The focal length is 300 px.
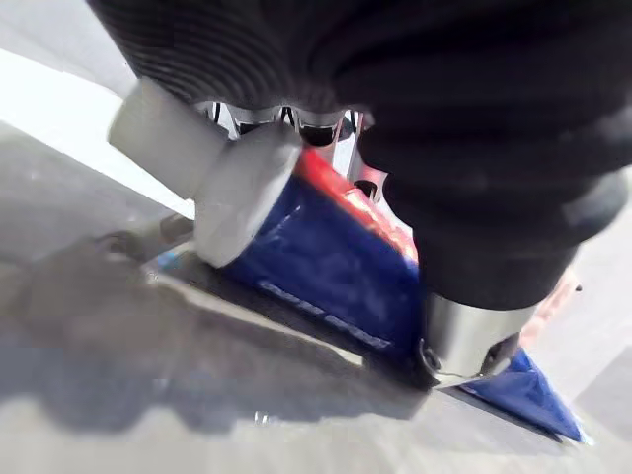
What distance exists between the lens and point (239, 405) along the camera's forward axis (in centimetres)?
7.7

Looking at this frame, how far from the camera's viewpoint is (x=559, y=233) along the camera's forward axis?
0.057 m

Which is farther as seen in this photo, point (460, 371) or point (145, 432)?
point (460, 371)

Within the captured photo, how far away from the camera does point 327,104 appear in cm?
6.5

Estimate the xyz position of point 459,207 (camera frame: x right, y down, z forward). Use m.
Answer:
(0.028, -0.008, 0.062)

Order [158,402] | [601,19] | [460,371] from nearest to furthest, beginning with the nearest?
[601,19] → [158,402] → [460,371]

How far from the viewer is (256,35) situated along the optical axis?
0.167 ft

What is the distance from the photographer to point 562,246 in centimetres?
6.0

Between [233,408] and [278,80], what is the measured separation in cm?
7.7

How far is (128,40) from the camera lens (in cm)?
7.1

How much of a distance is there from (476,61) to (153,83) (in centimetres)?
8.1

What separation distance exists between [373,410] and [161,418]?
0.071 meters

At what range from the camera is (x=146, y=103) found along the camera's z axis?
0.272 ft

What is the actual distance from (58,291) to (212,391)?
50mm

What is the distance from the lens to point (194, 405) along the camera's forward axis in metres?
0.067

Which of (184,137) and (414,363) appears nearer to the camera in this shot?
(184,137)

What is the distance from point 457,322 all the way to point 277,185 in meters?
0.070

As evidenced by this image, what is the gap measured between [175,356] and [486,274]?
8.4 cm

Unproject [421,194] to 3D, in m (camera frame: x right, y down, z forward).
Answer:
(0.021, -0.012, 0.066)

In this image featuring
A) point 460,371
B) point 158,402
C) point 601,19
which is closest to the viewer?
point 601,19

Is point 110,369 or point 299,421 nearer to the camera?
point 110,369

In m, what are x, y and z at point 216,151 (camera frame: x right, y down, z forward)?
(-0.029, -0.025, 0.079)

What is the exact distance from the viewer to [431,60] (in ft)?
0.153
